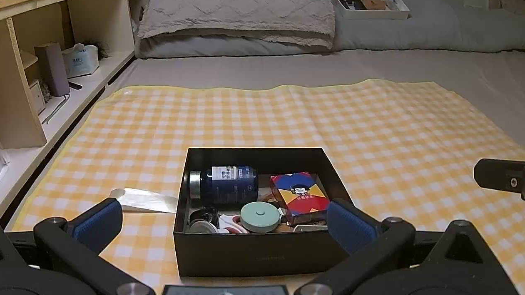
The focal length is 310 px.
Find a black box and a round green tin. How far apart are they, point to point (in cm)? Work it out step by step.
Black box: at (259, 258), depth ≈ 30.6 cm
Round green tin: at (259, 216), depth ≈ 38.2 cm
Offset across the image ≈ 2.6 cm
Depth offset = 38.2 − 30.6 = 7.6 cm
Total distance = √(offset across the image² + depth offset²) = √(2.6² + 7.6²) = 8.0 cm
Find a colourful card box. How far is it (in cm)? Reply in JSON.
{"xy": [300, 197], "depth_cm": 40.6}
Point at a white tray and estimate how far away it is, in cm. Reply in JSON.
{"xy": [367, 2], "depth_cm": 116.1}
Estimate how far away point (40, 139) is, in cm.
51.8
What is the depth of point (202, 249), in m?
0.299
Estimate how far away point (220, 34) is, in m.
1.098
